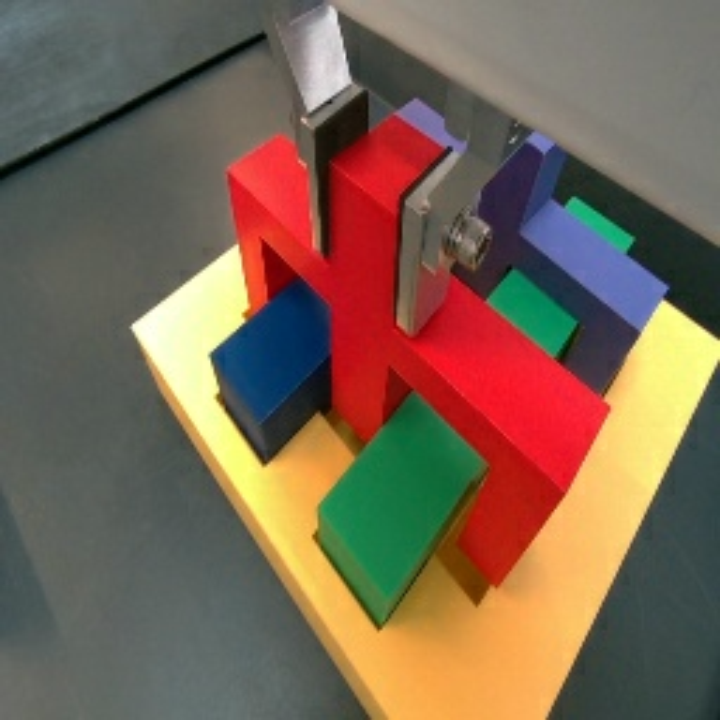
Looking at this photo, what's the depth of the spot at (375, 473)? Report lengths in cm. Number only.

17.2

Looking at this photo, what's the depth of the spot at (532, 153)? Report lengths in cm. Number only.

18.9

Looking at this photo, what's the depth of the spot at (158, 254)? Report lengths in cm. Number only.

33.1

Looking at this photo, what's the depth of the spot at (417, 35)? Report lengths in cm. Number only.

7.8

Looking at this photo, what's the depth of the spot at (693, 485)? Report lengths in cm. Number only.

25.9

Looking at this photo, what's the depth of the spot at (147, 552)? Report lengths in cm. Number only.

23.4

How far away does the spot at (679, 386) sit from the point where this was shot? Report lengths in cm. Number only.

22.5

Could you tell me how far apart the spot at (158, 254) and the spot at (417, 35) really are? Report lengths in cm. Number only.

29.8

